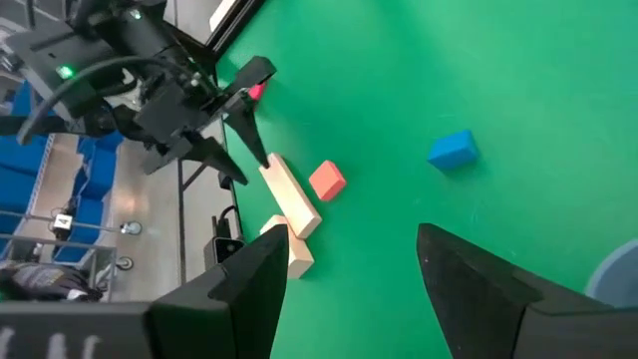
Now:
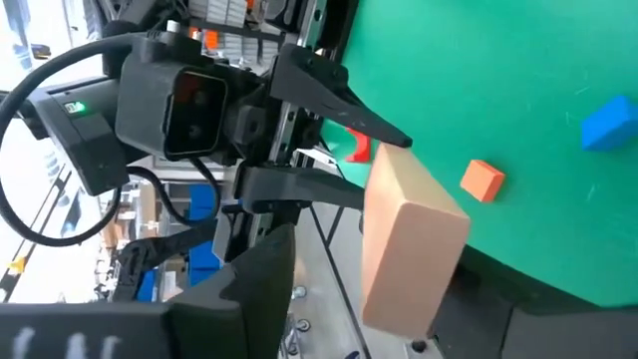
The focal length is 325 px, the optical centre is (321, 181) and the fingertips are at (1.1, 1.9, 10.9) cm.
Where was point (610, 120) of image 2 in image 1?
[451, 148]
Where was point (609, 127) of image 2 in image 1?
[448, 153]
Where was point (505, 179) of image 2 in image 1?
[346, 185]
